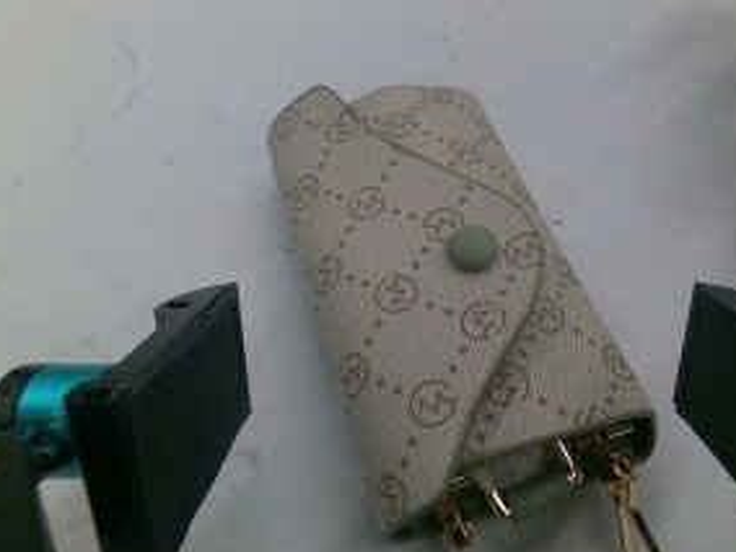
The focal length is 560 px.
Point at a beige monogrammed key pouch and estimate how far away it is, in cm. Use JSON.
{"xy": [498, 405], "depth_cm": 10.2}
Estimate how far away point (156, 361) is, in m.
0.075
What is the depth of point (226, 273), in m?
0.148
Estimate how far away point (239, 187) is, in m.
0.163
